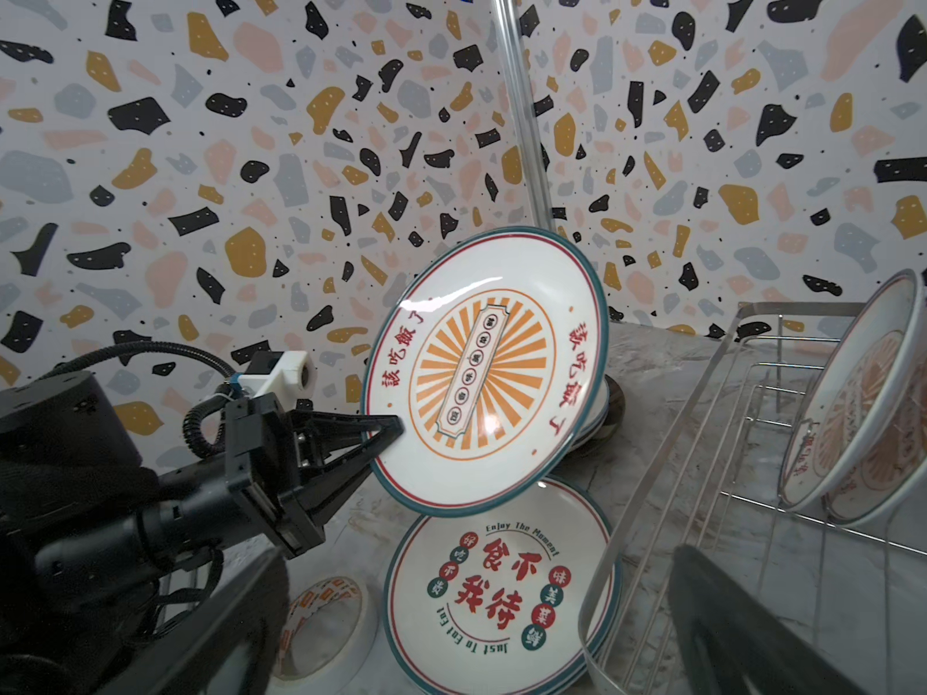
Lateral shift needed to align the end effector with the racked plate seen at (853, 397)? Round it. Reply in plain English. 29 cm right, approximately.
Lateral shift needed to align the end effector with the dish rack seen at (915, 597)? Round it. Reply in plain English. 29 cm right, approximately.
In gripper-forward terms, how far away is the dish rack from the tips? Round it. Reply in plain English. That'd be 9 cm.
